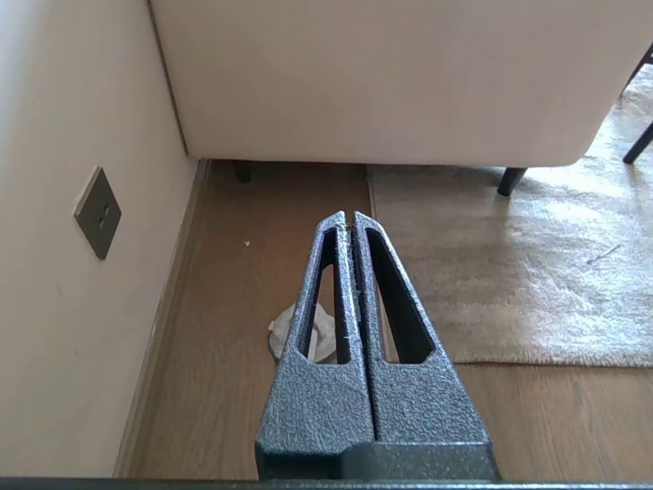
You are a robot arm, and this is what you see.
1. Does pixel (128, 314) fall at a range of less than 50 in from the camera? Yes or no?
yes
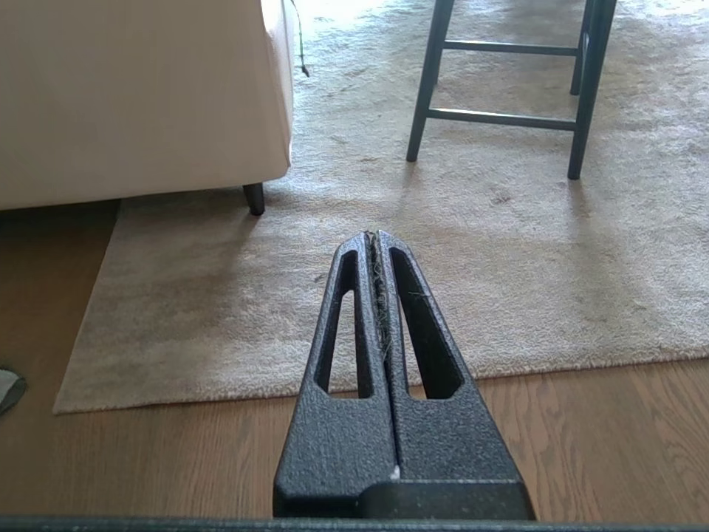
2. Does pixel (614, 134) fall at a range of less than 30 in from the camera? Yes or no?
no
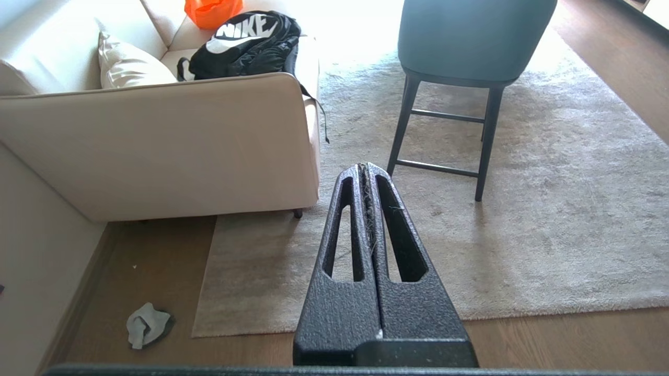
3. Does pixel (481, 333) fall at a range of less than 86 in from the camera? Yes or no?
yes
